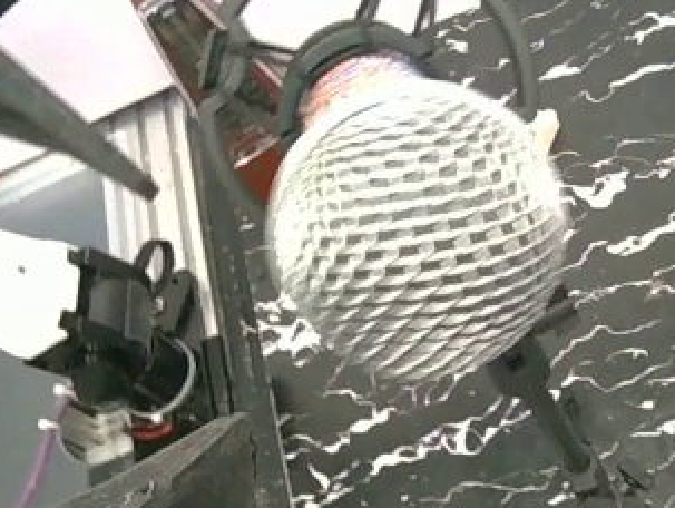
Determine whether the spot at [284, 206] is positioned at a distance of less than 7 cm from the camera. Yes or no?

No.

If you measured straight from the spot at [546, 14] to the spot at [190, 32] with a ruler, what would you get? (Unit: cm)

Approx. 30.5 cm.

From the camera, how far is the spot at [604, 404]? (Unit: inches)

Approx. 22.1 in.

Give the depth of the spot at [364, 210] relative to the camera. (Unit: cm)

Approx. 14.5 cm.

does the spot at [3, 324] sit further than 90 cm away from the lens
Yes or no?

No.

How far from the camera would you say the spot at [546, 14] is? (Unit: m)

Approx. 0.750 m.

